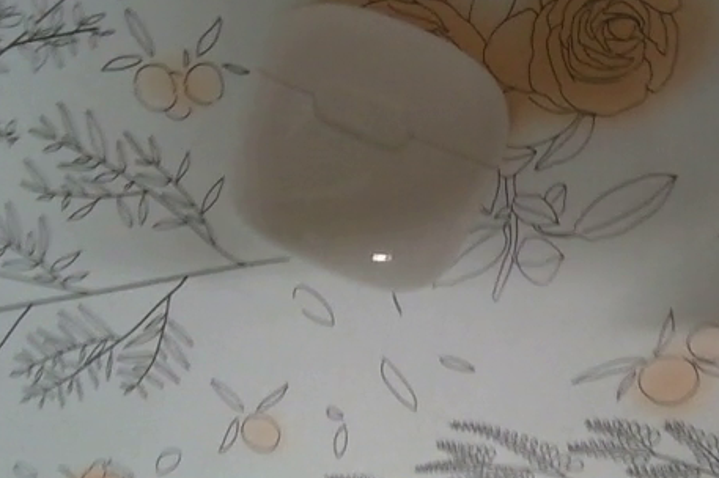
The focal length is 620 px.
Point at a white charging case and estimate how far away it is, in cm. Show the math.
Pixel: (378, 137)
Edges: (328, 268), (408, 26)
Size in pixels = sqrt((408 - 328)**2 + (268 - 26)**2) = 255 px
Real size ~ 5.0 cm
Distance from the camera = focal length * real size / size in pixels = 620 * 5.0 / 255 = 12.2 cm
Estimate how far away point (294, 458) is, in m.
0.141
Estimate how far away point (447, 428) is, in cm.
13.3
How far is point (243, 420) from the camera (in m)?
0.140
